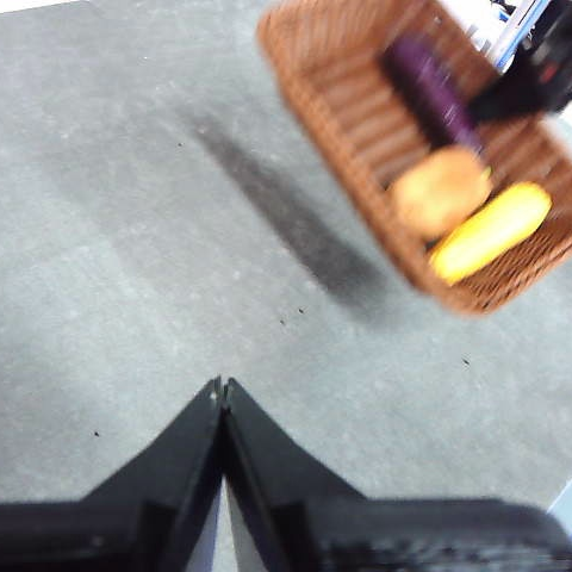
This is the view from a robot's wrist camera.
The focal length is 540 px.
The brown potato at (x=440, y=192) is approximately 6.1 centimeters in width.
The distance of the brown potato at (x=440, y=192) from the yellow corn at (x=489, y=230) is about 4.7 centimeters.
